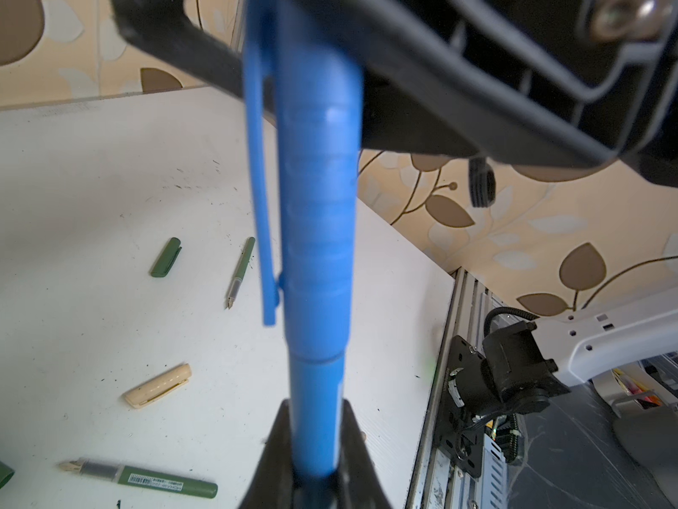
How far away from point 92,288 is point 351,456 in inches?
13.81

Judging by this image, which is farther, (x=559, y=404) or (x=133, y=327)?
(x=559, y=404)

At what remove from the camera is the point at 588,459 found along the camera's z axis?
51.5 cm

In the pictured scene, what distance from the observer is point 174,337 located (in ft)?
0.99

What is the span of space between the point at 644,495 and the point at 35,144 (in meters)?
1.08

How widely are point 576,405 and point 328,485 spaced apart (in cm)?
73.2

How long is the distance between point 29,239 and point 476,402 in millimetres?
583

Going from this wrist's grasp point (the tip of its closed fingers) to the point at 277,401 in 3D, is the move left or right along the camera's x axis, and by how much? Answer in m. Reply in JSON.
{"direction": "left", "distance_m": 0.063}

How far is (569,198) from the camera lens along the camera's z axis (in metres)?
0.57

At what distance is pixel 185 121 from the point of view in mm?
528

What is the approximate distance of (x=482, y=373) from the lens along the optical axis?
16.33 inches

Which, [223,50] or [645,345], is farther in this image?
[645,345]

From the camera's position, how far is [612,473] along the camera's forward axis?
0.52m

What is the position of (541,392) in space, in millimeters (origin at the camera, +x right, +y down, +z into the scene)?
(231, 148, 347)

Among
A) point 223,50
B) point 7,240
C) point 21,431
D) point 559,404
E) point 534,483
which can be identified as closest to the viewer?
point 223,50

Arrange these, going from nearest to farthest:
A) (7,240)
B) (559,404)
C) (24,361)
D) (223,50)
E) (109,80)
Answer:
(223,50) < (24,361) < (7,240) < (109,80) < (559,404)

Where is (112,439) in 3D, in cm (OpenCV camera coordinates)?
(-19.9, 15.1, 23.2)

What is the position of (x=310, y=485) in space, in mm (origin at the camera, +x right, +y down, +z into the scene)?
(-7, 50, 65)

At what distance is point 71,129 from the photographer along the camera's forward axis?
39.1cm

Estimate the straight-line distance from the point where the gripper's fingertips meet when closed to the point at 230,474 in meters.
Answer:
0.24

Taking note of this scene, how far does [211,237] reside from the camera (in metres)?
0.40

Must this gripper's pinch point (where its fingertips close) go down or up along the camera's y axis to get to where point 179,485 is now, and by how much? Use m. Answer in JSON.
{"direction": "down", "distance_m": 0.135}

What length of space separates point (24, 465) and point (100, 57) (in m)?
0.55

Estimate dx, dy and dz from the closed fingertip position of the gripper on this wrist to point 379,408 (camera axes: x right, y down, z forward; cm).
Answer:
(6.0, 13.8, 28.5)

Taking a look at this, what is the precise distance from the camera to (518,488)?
409mm

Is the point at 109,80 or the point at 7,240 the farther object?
the point at 109,80

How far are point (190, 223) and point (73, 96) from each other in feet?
1.03
